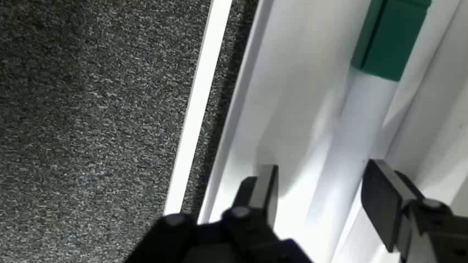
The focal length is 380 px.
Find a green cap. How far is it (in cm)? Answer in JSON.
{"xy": [398, 8], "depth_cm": 12.8}
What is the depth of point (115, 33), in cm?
69.9
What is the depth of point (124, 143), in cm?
80.4
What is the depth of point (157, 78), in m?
0.759
